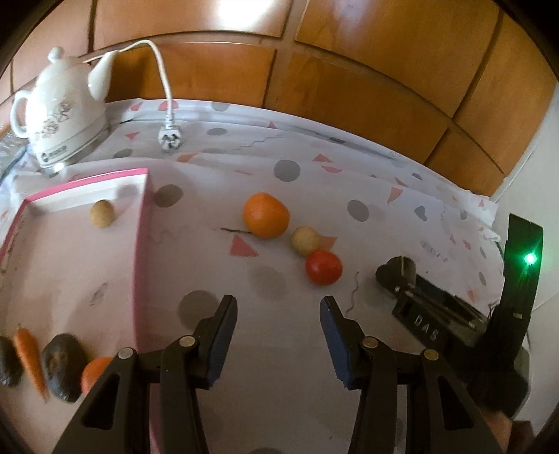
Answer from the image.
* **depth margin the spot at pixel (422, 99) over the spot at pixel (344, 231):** 2 inches
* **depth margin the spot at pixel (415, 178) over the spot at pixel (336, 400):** 9 inches
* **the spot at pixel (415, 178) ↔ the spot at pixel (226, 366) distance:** 18 inches
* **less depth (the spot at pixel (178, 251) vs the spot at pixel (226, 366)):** The spot at pixel (226, 366)
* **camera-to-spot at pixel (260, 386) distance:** 5 inches
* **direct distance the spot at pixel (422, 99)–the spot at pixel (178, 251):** 19 inches
